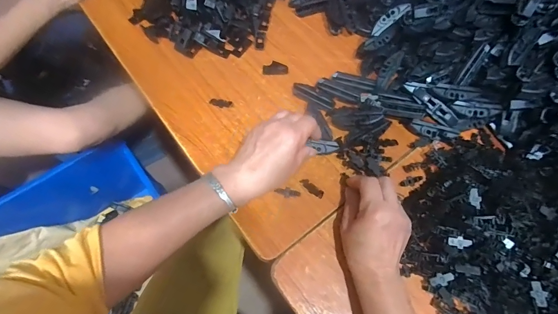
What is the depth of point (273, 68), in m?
0.51
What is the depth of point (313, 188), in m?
0.42
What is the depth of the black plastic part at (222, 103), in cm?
48.2
